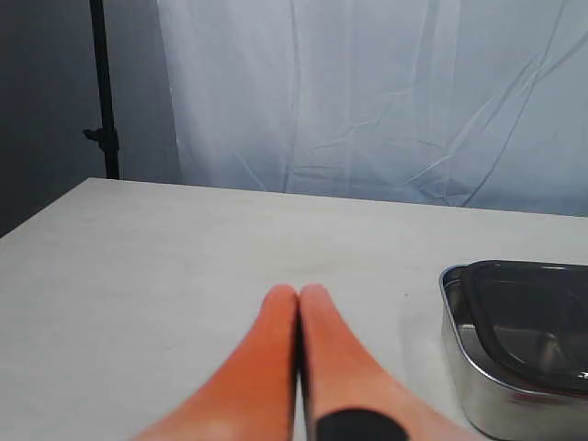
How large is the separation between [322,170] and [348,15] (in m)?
0.244

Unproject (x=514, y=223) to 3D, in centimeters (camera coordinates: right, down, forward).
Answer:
(31.3, 3.4, 64.6)

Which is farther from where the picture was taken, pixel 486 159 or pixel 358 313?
pixel 486 159

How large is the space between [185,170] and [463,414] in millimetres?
600

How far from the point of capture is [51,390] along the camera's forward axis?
36.3cm

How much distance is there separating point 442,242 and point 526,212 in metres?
0.180

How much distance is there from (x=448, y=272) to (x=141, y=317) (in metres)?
0.295

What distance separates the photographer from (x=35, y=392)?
36.1 centimetres

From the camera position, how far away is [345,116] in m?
0.709

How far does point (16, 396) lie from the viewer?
1.171ft

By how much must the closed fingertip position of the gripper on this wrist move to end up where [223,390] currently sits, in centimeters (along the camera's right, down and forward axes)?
(-1.2, -0.2, -4.9)

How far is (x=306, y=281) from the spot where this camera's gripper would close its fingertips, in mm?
390

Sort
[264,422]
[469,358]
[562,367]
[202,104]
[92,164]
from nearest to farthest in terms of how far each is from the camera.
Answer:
[264,422]
[469,358]
[562,367]
[202,104]
[92,164]

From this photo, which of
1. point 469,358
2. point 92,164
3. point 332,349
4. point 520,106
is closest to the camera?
point 332,349

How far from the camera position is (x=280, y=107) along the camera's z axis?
0.720 m

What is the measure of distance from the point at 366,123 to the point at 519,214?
26.4 cm

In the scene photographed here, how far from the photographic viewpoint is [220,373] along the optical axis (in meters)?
0.077

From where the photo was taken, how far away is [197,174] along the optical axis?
31.73 inches

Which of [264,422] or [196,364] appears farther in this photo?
[196,364]

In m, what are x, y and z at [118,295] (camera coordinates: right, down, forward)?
(-0.183, 0.100, 0.476)

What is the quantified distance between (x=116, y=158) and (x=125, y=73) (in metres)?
0.144

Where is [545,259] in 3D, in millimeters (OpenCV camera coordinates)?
(308, 73, 558)

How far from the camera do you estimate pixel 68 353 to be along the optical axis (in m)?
0.400

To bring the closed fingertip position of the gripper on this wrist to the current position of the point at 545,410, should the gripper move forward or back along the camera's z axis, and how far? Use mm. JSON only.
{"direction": "forward", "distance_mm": 182}

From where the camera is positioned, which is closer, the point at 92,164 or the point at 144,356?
the point at 144,356

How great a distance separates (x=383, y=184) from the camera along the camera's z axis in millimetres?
754

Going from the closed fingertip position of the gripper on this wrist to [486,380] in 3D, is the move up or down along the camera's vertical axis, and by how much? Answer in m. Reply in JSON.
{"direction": "down", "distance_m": 0.089}
